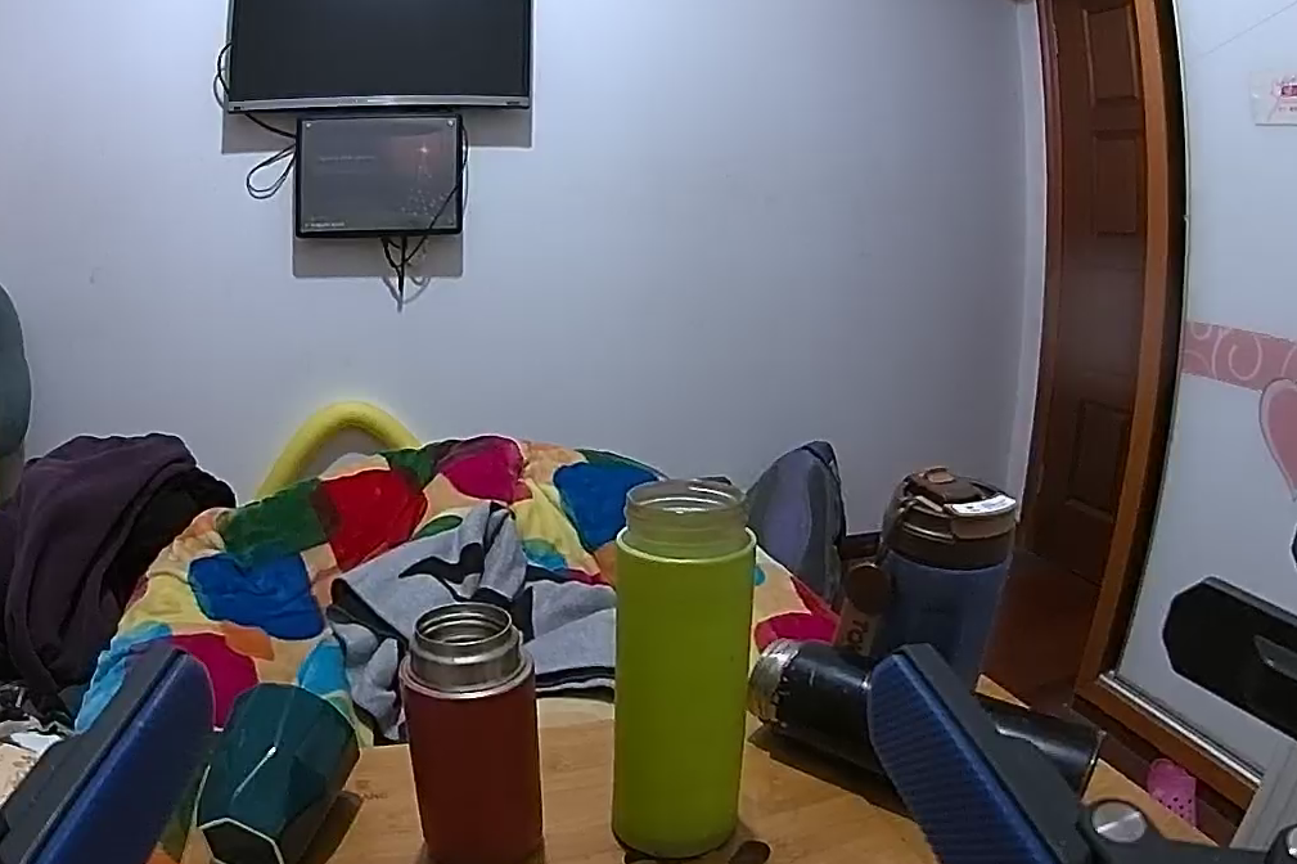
Operator: Drag the dark teal faceted cup horizontally toward the nearest side edge of the frame. Which of its sides is at the back, right or left?
(A) left
(B) right
Robot: (B) right
Operator: When the dark teal faceted cup is spotted after the lime green bottle at [681, 673] during a straight side-to-side glance across the photo, toward which side, right or left, is the glance moving?
(A) right
(B) left
Robot: (B) left
Operator: Dragging a cursor across the photo from the left edge to the right edge, which would it pass first, the lime green bottle at [681, 673] or the red flask?
(A) the red flask
(B) the lime green bottle
Robot: (A) the red flask
